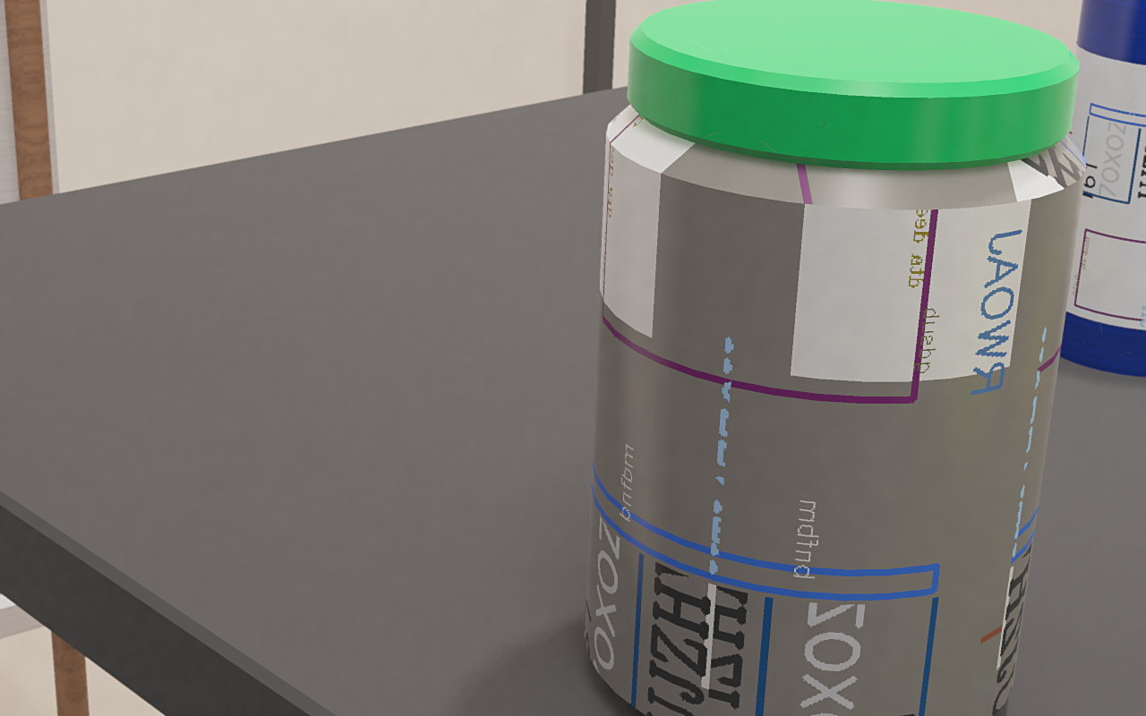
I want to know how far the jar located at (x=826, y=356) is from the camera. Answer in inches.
12.3 inches
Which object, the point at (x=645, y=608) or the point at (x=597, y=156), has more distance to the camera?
The point at (x=597, y=156)
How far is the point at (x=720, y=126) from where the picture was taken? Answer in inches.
12.2 inches
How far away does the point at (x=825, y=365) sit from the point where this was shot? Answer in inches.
12.3 inches
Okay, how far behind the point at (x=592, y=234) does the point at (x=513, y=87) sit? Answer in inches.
102.2 inches
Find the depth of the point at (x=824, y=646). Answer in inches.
13.1 inches
